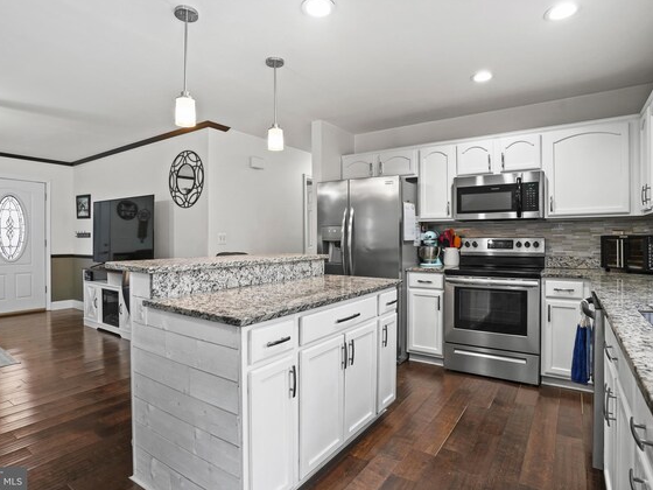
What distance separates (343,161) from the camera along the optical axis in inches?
175

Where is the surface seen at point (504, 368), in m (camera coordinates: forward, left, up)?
(3.31, -1.48, -1.02)

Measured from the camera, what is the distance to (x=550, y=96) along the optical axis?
3.54 m

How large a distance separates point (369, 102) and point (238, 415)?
3005mm

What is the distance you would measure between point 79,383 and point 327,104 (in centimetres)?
320

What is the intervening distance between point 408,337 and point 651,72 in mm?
2851

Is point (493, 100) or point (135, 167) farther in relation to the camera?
point (135, 167)

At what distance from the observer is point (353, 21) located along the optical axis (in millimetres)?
2284

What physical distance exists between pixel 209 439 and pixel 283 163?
415 centimetres

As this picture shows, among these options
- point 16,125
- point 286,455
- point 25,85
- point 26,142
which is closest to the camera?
point 286,455

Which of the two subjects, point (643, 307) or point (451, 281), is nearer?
point (643, 307)

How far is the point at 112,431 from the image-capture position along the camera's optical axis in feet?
7.89

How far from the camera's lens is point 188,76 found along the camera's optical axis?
3.05m

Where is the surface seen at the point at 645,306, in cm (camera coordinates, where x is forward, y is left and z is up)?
(178, -141, -27)

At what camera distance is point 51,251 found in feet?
20.8

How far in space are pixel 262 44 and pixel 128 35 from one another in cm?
82

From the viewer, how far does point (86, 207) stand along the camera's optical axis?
6.28 m

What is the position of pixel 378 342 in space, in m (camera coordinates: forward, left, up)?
(2.48, -0.32, -0.61)

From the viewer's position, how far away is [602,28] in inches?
94.1

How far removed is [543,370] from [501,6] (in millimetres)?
2640

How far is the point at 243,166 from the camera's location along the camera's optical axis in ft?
15.5

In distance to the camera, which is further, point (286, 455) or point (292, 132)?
point (292, 132)

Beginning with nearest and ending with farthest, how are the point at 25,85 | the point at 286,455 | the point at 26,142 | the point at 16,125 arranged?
the point at 286,455
the point at 25,85
the point at 16,125
the point at 26,142
